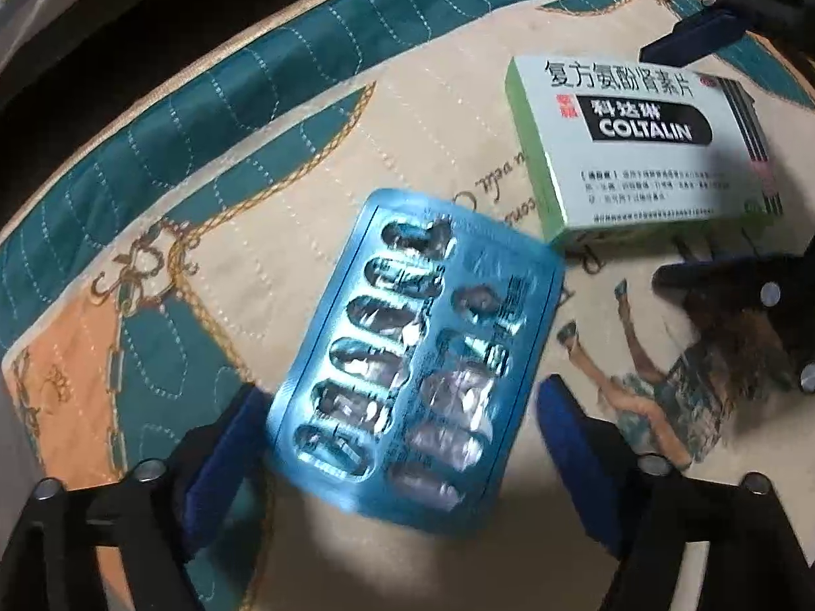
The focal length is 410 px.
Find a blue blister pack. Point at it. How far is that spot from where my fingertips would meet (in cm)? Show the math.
Where the fingertips would meet: pixel (402, 385), depth ≈ 13.1 cm
Blue blister pack: pixel (397, 410), depth ≈ 10.8 cm
Ahead = object depth - fingertip depth = 10.8 - 13.1 = -2.3 cm
Right of the fingertips ≈ -0.1 cm
Down from the fingertips ≈ 0.1 cm
Straight-line distance = sqrt(ahead^2 + right^2 + down^2) = sqrt((-2.3)^2 + (-0.1)^2 + 0.1^2) = 2.3 cm
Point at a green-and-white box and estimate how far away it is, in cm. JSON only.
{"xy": [632, 148], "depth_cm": 11.9}
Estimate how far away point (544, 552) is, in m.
0.10
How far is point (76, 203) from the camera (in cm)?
12.3
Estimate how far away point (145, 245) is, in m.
0.13
